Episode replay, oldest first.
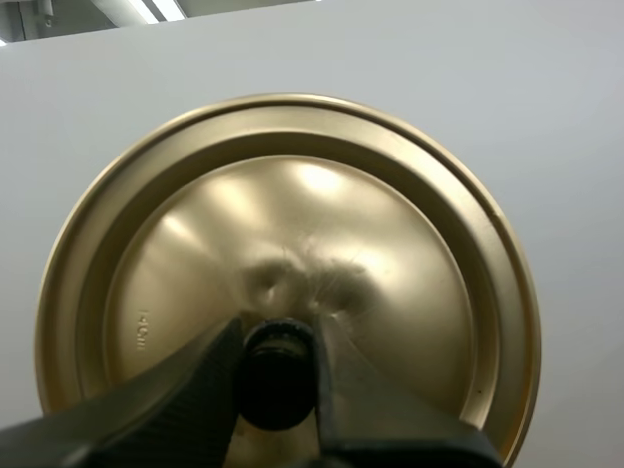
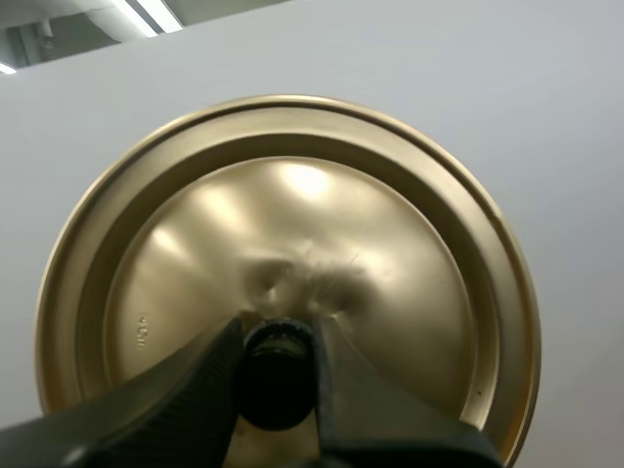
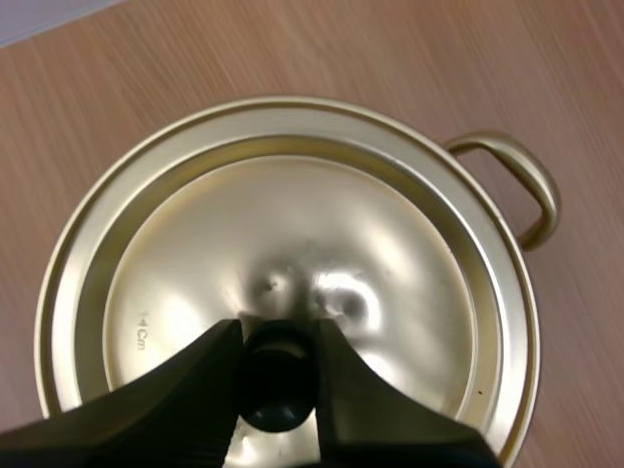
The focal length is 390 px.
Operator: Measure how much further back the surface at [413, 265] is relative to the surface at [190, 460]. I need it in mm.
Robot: 53 mm.
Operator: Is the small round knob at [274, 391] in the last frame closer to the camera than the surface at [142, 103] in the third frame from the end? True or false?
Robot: True.
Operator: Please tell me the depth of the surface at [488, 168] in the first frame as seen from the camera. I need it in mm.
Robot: 466 mm.
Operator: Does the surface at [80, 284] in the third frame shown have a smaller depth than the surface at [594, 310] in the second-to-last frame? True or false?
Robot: True.
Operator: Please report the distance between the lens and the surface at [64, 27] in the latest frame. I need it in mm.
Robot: 216 mm.
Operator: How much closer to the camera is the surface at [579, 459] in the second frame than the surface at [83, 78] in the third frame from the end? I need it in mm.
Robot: 98 mm.
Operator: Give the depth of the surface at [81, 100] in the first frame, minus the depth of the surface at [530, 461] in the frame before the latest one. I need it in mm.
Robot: 85 mm.
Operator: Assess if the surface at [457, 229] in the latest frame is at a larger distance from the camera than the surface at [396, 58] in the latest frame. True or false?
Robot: False.
